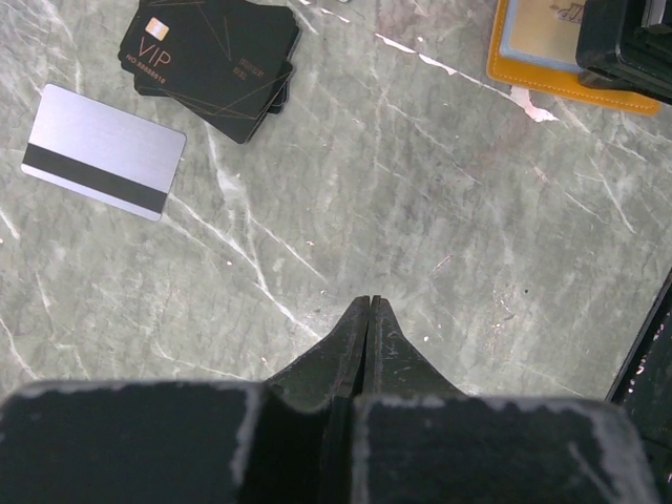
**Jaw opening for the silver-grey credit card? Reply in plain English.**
About 5.3cm across.

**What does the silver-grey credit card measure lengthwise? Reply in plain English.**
Roughly 8.5cm.

